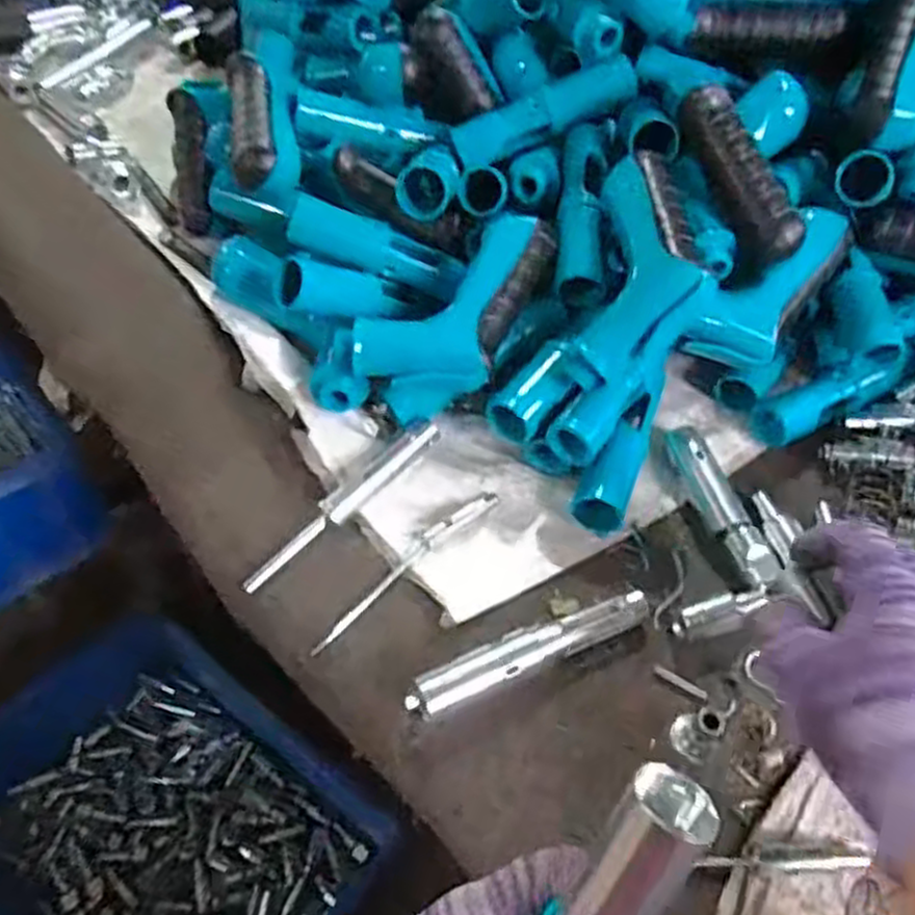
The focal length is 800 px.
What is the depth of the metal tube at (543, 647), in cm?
39.6
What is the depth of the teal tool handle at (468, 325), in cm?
46.3
